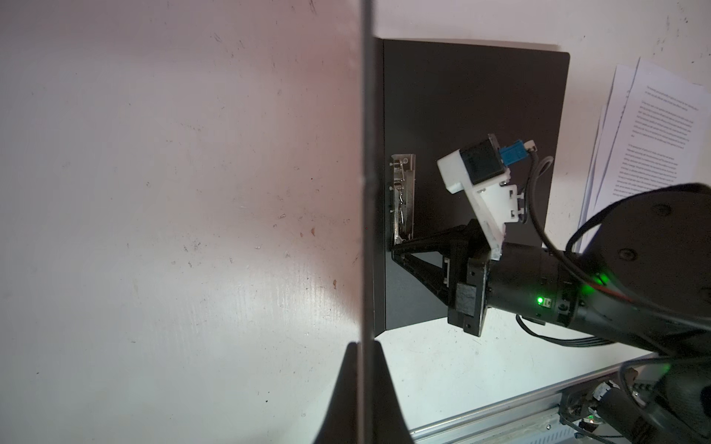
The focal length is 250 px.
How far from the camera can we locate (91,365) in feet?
0.740

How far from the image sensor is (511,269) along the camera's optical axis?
20.1 cm

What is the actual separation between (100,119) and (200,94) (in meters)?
0.074

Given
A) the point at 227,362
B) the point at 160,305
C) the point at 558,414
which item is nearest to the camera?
the point at 160,305

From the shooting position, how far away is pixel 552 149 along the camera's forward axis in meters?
0.330

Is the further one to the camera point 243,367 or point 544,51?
point 544,51

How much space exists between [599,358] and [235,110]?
70.0 cm

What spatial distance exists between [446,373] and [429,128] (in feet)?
1.047

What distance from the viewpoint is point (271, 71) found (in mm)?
220

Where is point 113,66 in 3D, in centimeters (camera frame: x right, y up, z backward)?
(-18.6, 10.9, -19.0)

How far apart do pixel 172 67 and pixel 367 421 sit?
10.24 inches

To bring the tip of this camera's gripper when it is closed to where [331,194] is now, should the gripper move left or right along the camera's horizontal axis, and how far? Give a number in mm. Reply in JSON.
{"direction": "left", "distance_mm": 25}

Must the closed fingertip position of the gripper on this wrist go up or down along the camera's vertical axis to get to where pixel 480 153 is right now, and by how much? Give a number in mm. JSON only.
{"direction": "up", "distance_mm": 100}

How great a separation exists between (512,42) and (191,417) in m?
0.522

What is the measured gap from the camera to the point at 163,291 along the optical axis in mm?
230

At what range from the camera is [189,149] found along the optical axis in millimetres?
214

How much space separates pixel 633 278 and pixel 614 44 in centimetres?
35.5

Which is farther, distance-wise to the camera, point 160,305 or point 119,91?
point 160,305

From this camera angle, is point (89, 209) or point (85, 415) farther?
point (85, 415)

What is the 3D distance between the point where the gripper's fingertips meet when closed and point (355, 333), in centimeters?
22.1

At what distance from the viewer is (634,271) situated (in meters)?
0.144

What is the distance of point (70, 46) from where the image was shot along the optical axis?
181 mm

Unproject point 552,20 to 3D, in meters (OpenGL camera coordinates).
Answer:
(0.230, 0.217, -0.292)

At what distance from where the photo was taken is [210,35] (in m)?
0.203

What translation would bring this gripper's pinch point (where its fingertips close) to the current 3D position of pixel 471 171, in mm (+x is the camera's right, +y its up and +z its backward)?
(94, 87, -109)

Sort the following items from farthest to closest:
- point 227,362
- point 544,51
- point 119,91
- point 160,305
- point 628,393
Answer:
point 628,393
point 544,51
point 227,362
point 160,305
point 119,91

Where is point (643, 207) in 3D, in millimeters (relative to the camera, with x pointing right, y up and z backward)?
(170, 6, -147)
